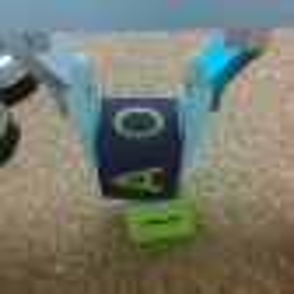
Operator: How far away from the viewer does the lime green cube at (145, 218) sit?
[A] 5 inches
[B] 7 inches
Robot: B
